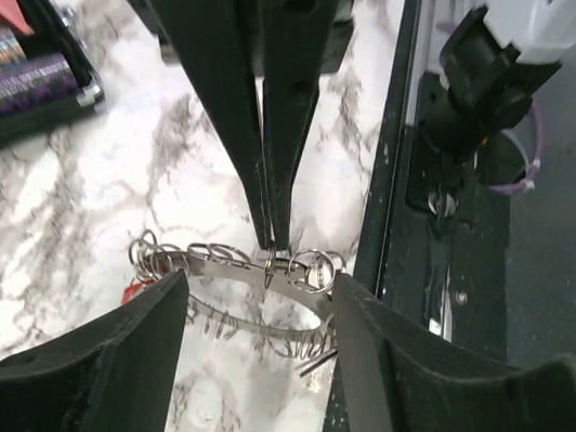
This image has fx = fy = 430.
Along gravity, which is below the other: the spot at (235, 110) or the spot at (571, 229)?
spot at (571, 229)
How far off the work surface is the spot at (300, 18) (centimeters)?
27.4
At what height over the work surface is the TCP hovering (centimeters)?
20.5
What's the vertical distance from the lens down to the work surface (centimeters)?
34.6
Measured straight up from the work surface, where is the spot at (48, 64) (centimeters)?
4.8
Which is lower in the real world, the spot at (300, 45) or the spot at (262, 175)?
spot at (262, 175)
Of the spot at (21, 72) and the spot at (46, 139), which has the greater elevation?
spot at (21, 72)
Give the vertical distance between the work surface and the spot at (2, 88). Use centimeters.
4.6
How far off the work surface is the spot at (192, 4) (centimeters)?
27.4
